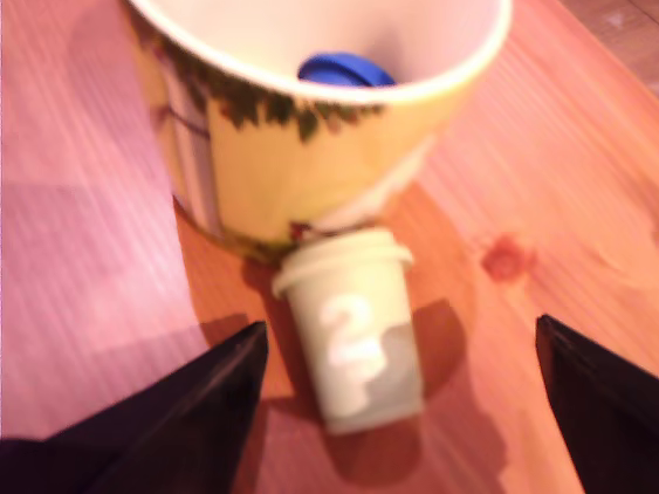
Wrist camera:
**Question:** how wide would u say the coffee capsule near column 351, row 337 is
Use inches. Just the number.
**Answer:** 1.1

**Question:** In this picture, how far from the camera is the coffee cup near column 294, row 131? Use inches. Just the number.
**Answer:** 3.7

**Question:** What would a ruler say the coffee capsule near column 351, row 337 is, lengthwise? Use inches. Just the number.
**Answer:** 1.7

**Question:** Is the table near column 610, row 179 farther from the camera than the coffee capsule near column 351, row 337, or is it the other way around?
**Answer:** table

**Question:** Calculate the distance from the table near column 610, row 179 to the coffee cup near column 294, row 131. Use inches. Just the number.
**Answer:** 5.9

